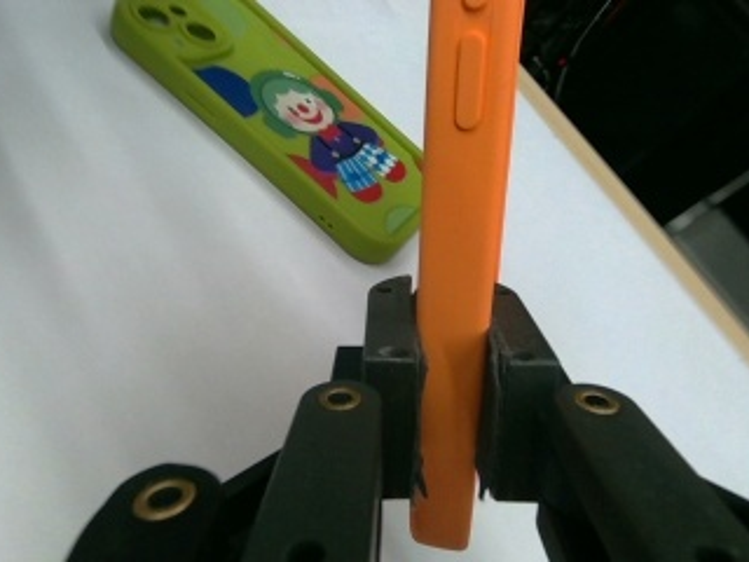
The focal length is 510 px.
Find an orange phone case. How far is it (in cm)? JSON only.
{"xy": [476, 26], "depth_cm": 6.9}
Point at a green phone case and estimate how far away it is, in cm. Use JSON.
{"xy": [211, 45], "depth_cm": 21.4}
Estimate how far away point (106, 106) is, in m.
0.185
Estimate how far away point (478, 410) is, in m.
0.084
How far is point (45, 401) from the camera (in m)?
0.127
